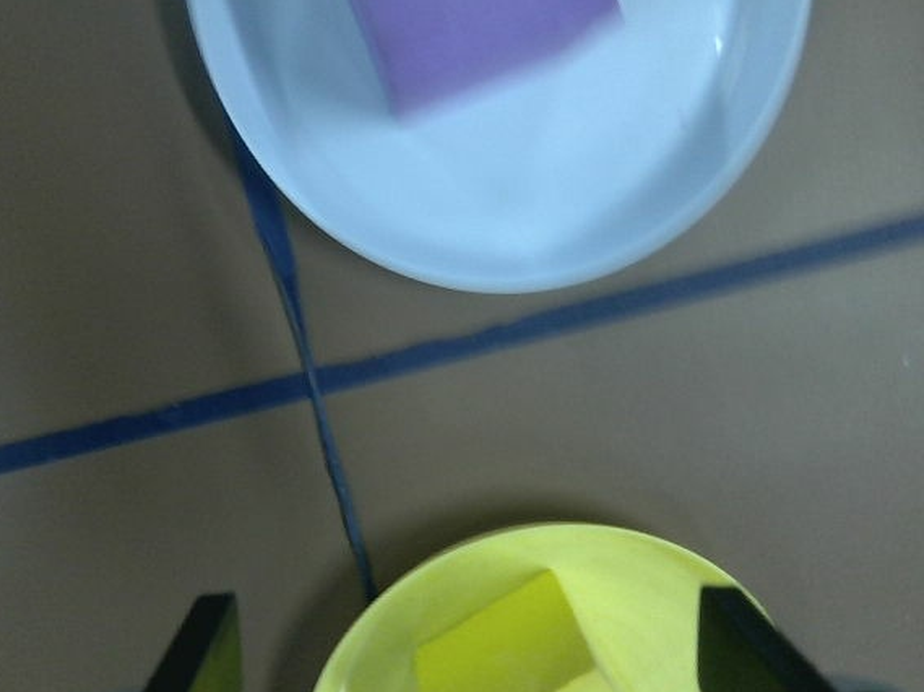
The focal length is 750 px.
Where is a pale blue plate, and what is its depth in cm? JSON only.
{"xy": [535, 220], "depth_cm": 25.7}
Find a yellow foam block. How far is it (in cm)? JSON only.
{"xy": [510, 658], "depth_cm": 26.6}
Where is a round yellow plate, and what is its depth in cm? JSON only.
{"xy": [567, 595], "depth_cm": 28.4}
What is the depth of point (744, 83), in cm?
24.9
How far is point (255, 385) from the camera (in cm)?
26.8
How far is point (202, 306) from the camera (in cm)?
26.3
